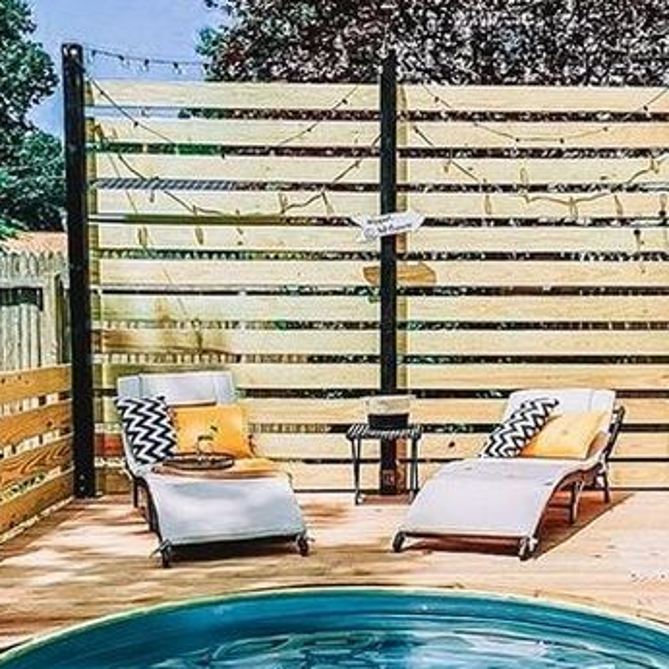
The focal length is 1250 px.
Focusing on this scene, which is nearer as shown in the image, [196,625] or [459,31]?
[196,625]

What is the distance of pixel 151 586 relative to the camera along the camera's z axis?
602 centimetres

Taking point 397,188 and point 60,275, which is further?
point 60,275

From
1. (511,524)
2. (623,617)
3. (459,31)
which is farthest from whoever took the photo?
(459,31)

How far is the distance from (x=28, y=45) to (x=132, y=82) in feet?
91.1

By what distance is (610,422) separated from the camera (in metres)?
7.82

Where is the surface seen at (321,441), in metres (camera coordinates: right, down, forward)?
(-0.09, 0.74, 8.67)

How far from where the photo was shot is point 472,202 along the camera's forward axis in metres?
8.68

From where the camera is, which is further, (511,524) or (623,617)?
(511,524)

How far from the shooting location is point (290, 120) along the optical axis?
28.6ft

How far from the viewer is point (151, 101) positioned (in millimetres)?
8460

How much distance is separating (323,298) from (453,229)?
1.03m

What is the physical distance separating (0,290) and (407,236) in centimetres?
539

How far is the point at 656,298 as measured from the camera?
28.6ft

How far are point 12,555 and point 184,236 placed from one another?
2.79m

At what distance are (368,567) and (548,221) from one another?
3.43 meters

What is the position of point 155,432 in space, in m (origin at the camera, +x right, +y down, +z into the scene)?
(-1.08, 0.59, 7.58)

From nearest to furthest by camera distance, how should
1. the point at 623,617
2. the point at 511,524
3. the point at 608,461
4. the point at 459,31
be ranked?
the point at 623,617, the point at 511,524, the point at 608,461, the point at 459,31

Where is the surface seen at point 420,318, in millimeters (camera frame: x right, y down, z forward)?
(601, -115, 8701)

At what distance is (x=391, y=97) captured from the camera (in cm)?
857

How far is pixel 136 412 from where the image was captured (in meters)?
7.70

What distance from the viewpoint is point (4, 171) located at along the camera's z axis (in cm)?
2815

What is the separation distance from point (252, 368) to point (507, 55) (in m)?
3.56
